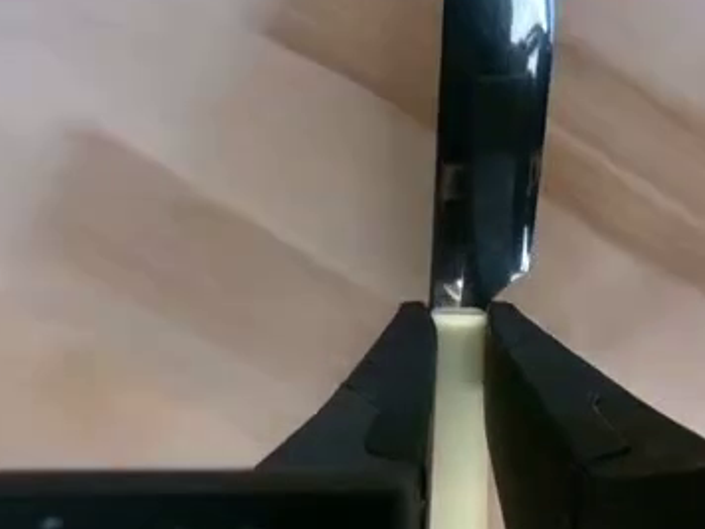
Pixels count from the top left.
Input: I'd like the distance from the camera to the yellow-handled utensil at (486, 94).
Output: The depth is 9.7 cm.
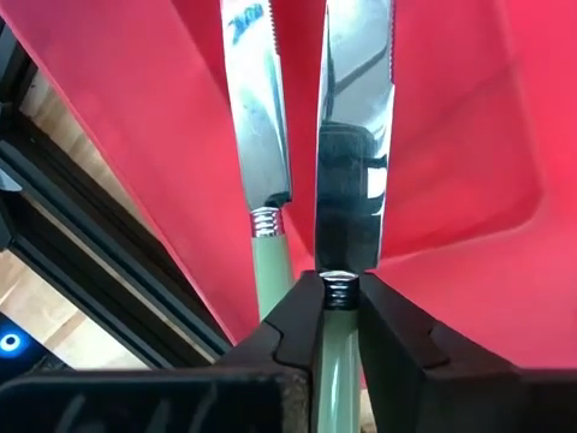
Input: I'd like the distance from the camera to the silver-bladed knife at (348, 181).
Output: The depth is 9.9 cm.
